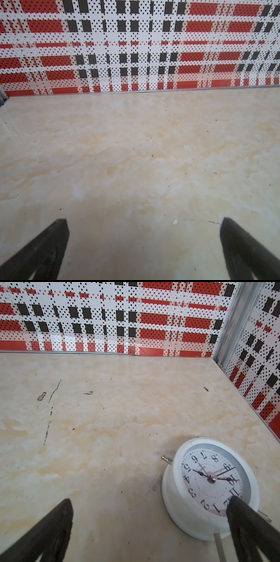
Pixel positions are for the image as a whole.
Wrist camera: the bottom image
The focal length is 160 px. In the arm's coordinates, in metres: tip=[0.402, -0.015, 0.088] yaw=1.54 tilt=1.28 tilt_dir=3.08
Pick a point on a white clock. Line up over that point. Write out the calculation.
White clock: pixel (210, 488)
Spot straight below the gripper: (139, 540)
Offset right in the image: about 0.063 m
Offset up in the image: about 0.031 m
Image right, in the arm's axes = (cos(yaw), sin(yaw)) = (cos(1.54), sin(1.54)) = (0.031, 1.000)
Image up, in the arm's axes = (-sin(yaw), cos(yaw)) = (-1.000, 0.031)
Move = offset right * image right + offset up * image up = 0.063 * (0.031, 1.000) + 0.031 * (-1.000, 0.031) = (-0.029, 0.064) m
New position = tip + move = (0.402, -0.015) + (-0.029, 0.064) = (0.373, 0.049) m
Distance to move = sqrt((-0.029)^2 + 0.064^2) = 0.070 m
Lined up before the move (within 0.02 m)? 0.070 >= 0.02, so no
